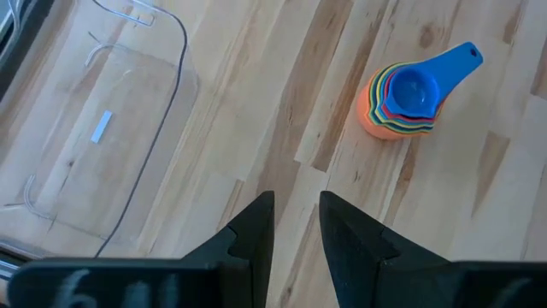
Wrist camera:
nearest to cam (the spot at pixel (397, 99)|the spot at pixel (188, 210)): The spot at pixel (397, 99).
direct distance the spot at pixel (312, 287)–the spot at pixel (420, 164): 21 centimetres.
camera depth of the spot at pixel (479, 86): 37 centimetres.
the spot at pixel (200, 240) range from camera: 33 centimetres.
